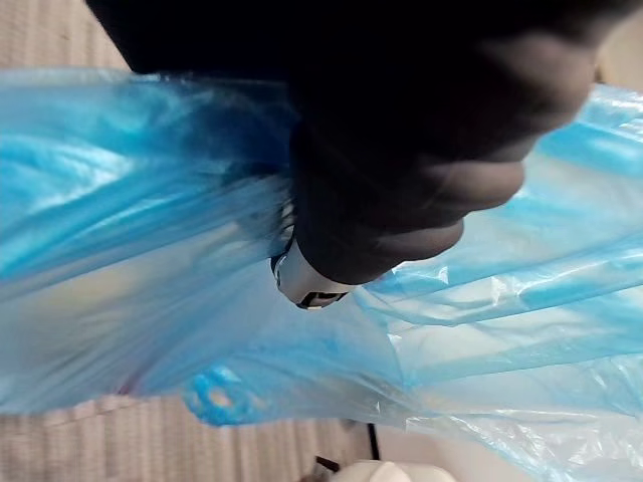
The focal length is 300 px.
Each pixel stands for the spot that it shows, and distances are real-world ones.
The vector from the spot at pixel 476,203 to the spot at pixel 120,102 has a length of 12 centimetres.
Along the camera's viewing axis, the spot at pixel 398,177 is 6 centimetres out.
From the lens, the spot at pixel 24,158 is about 10 centimetres away.
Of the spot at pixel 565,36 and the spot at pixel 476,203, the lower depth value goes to the spot at pixel 565,36.
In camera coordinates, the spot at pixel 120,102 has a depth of 11 centimetres.
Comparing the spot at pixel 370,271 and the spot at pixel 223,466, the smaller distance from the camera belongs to the spot at pixel 370,271.
